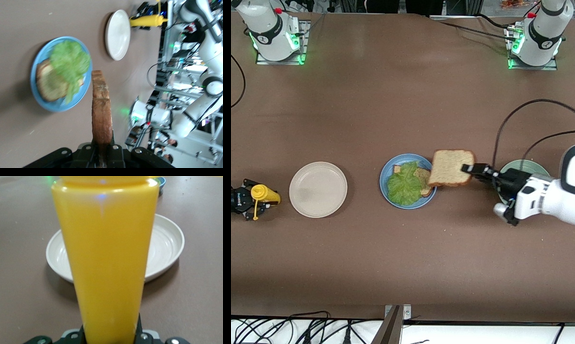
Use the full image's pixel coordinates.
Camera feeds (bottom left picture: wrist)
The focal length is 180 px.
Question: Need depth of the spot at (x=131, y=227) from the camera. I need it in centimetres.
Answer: 6.0 centimetres.

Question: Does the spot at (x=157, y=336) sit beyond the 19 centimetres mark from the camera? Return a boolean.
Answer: False

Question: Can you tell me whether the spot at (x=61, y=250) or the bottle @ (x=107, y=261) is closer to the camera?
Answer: The bottle @ (x=107, y=261).

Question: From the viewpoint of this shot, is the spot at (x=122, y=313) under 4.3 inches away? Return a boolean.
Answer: True

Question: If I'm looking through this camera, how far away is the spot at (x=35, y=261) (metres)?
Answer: 0.286 metres.

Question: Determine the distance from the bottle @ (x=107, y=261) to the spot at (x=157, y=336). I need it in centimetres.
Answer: 10.3 centimetres.

